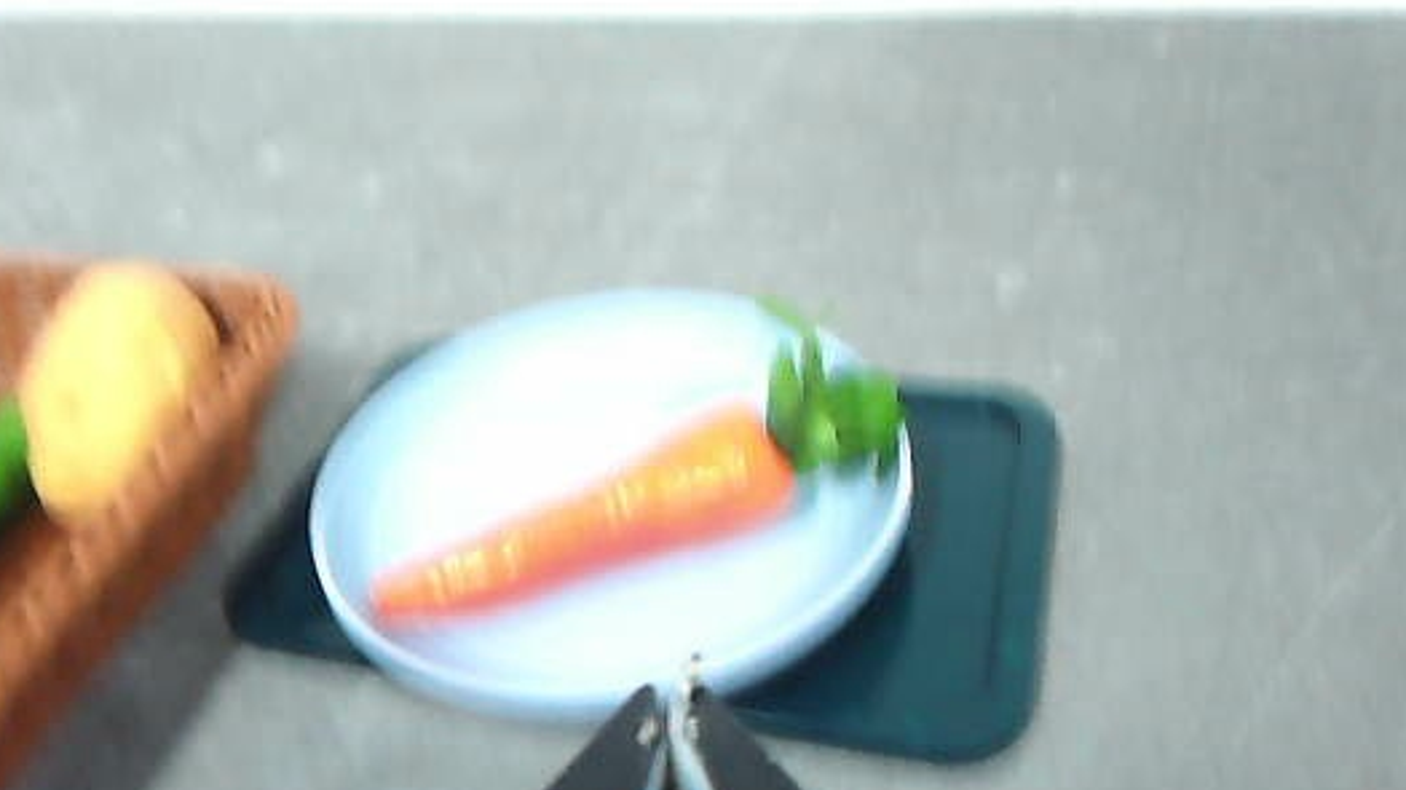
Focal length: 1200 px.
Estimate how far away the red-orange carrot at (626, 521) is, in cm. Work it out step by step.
Actual span: about 12.4 cm
Edge pixels: (425, 618), (778, 449)
Apparent span = sqrt((778 - 425)^2 + (618 - 449)^2) = 391 px
Depth = focal length * actual span / apparent span = 1200 * 12.4 / 391 = 38.1 cm
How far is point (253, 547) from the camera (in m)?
0.432
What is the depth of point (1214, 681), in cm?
35.0
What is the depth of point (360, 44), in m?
0.778
